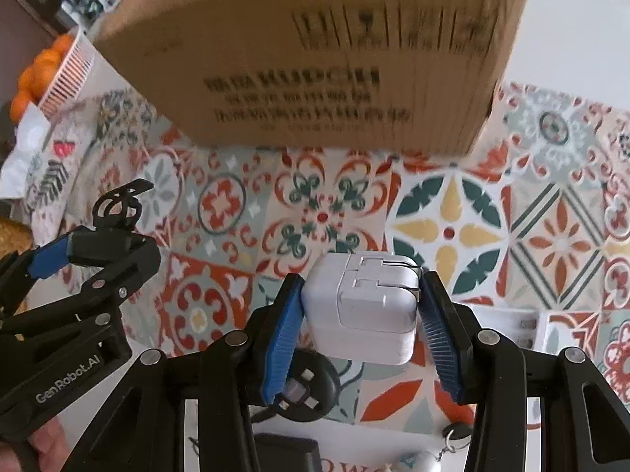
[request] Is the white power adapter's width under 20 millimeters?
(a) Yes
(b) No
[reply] b
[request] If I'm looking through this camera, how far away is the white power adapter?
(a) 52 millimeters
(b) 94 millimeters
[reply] b
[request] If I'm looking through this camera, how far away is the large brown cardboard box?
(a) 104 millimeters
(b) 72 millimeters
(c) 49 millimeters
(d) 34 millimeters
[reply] a
